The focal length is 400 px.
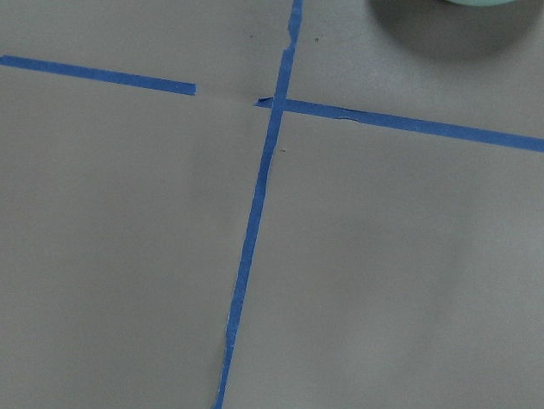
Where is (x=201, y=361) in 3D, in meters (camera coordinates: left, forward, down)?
(0.059, 0.330, 0.130)

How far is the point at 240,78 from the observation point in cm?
33.5

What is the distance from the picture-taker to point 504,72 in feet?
1.018

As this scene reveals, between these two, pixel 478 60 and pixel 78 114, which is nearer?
pixel 478 60

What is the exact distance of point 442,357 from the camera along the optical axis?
308 millimetres

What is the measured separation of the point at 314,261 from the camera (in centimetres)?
32.3

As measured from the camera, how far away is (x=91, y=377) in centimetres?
34.1

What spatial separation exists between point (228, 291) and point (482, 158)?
0.227 m

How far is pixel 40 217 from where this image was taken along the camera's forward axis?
0.352 meters

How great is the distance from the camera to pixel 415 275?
1.026 ft

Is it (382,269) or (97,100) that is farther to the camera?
(97,100)

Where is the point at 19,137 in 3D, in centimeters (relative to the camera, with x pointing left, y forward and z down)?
(22.6, 35.7, -6.0)

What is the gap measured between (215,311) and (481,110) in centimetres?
26.6

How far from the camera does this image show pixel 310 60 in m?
0.328

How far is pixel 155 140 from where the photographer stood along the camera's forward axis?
1.121 ft

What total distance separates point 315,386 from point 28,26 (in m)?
0.402

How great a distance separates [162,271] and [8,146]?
0.598 ft

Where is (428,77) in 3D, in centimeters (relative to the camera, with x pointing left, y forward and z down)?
(-12.5, 31.7, -10.1)

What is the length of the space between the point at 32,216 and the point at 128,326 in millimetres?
130

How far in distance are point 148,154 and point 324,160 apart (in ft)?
0.491
